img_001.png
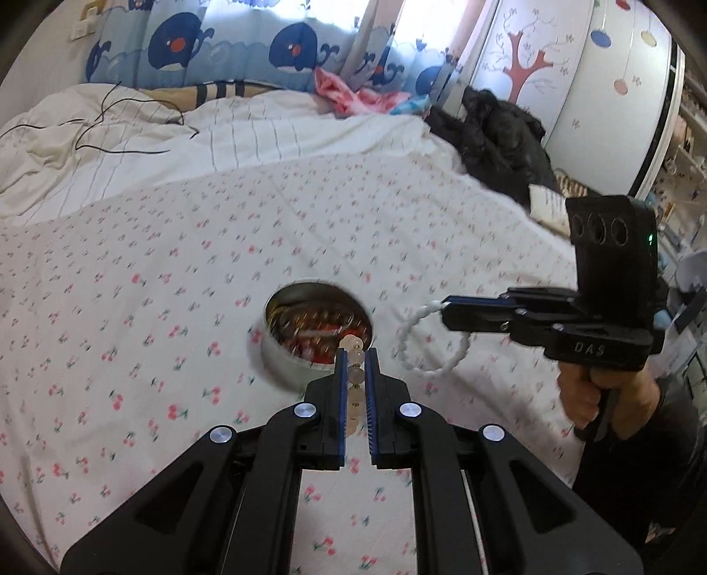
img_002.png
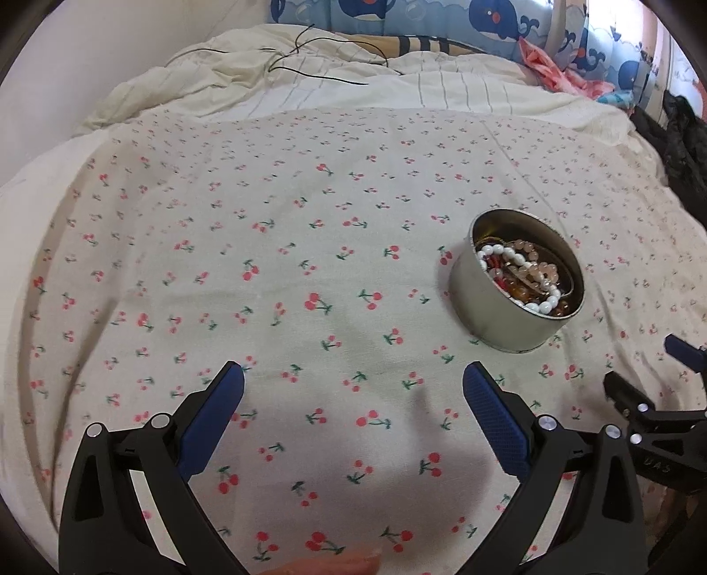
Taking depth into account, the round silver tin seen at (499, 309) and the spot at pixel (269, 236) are 180 mm apart.
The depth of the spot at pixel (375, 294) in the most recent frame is 184 mm.
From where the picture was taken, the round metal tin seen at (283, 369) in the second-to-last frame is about 213 mm away.
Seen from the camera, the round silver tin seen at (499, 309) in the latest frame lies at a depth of 142 mm.
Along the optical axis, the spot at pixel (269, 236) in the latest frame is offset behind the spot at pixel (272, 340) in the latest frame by 44 mm.
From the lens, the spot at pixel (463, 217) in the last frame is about 234 mm away.
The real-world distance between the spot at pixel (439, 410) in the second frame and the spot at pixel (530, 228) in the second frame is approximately 156 mm.
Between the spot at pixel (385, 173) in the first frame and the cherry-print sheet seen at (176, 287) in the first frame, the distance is 497 mm.
